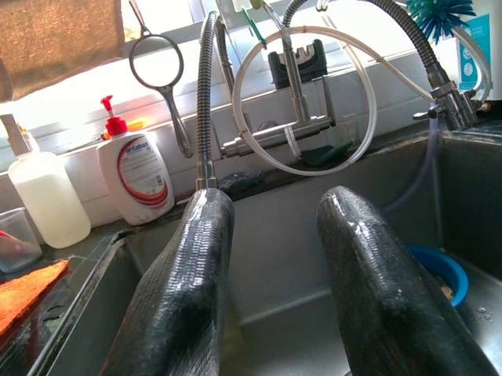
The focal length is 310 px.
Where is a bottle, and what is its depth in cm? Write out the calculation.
Location: (135, 174)
Endpoints: (106, 97), (152, 219)
Span in pixels = √((152 − 106)² + (219 − 97)²) = 130 px
Physical span ≈ 19.2 cm
Distance from the camera = focal length × physical span ÷ span in pixels = 310 × 19.2 ÷ 130 = 45.8 cm
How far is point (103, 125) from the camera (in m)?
0.570
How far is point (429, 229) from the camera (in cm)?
56.3
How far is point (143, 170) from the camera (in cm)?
46.7
